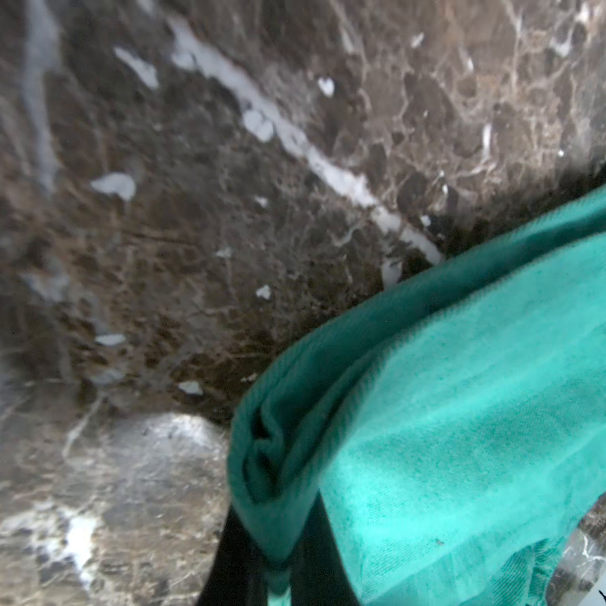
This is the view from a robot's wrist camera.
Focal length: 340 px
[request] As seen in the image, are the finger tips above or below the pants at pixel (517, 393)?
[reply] In the image, the finger tips are below the pants at pixel (517, 393).
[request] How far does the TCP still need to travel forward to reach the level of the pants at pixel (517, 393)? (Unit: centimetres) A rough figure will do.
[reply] Roughly 6 centimetres.
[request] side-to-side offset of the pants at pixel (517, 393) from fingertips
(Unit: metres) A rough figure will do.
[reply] Estimate: 0.10 metres to the right.
